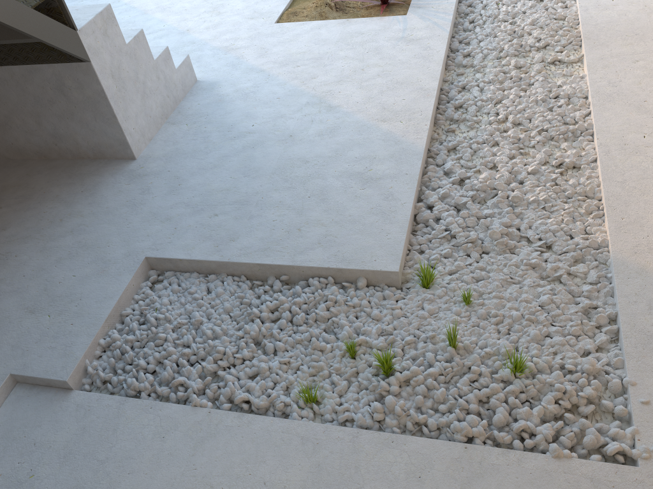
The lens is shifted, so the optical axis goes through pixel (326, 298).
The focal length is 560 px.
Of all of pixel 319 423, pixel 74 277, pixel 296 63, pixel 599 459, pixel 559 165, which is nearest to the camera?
pixel 599 459

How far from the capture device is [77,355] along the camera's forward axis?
89.5 inches

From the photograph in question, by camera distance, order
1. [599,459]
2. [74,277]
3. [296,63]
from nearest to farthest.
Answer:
[599,459], [74,277], [296,63]

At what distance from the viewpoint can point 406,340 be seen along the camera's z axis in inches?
84.3

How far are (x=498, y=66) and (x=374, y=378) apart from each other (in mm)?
2430

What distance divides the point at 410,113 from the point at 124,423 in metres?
2.20

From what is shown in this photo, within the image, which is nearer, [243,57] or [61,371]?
[61,371]

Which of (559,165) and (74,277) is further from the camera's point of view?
(559,165)

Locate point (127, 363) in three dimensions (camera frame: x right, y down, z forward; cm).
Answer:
(-82, 27, 231)

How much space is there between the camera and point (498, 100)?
3286mm

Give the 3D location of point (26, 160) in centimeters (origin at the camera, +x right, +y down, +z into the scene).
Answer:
(-184, -84, 345)

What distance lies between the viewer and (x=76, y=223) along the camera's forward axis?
2.91 m

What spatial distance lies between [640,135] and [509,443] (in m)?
1.87

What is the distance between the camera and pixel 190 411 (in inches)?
81.8

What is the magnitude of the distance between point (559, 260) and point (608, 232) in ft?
0.81

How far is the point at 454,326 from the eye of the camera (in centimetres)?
201

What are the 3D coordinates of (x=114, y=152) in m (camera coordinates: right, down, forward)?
(-1.23, -0.84, 3.25)

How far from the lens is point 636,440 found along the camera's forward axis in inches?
68.8

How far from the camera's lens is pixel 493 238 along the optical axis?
2.45 m

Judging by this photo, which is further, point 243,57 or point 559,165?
point 243,57

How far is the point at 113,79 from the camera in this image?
3.01 m

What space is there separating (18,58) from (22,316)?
4.61 ft

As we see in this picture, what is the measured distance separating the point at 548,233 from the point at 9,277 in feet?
8.19
